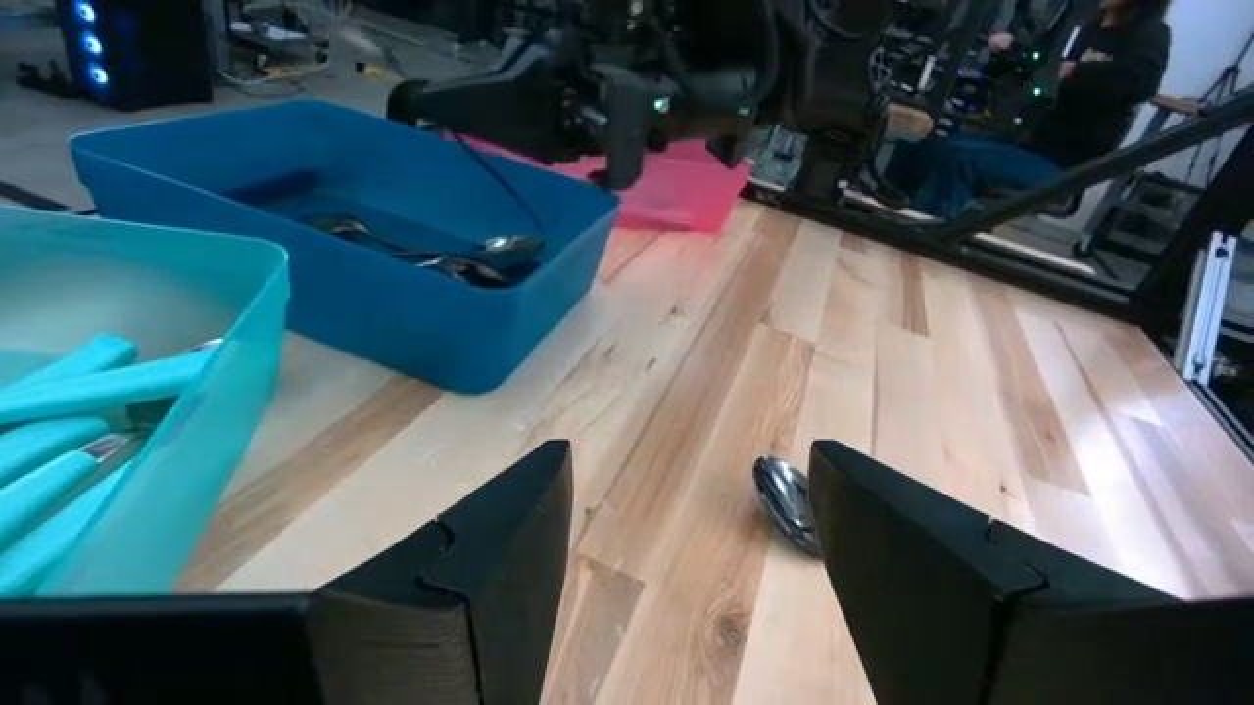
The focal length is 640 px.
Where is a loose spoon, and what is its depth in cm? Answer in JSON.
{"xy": [788, 502], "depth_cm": 28.7}
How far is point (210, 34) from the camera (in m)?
2.967
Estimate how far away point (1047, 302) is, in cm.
64.3
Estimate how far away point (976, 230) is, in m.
0.671
